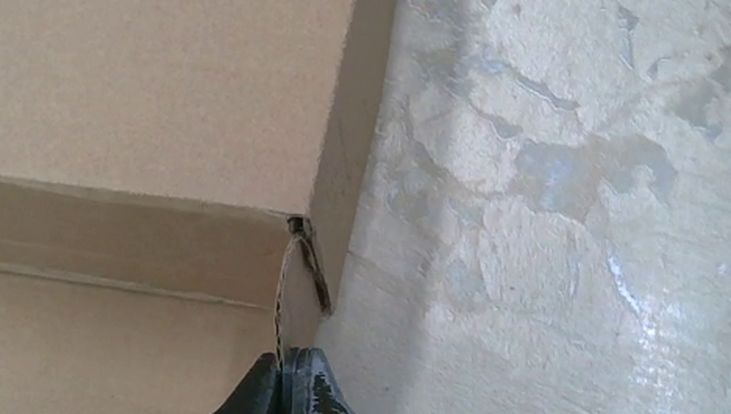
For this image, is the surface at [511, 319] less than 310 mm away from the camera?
Yes.
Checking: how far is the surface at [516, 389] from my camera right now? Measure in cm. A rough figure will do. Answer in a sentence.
From the lens, the surface at [516, 389] is about 18 cm away.
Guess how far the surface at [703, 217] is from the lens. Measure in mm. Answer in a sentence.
The distance between the lens and the surface at [703, 217] is 201 mm.
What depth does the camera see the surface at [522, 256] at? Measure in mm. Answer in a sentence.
The surface at [522, 256] has a depth from the camera of 196 mm.
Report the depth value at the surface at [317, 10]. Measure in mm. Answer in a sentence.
In this image, the depth of the surface at [317, 10] is roughly 158 mm.
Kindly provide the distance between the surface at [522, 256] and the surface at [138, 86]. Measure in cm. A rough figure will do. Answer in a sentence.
Between the surface at [522, 256] and the surface at [138, 86], the distance is 11 cm.
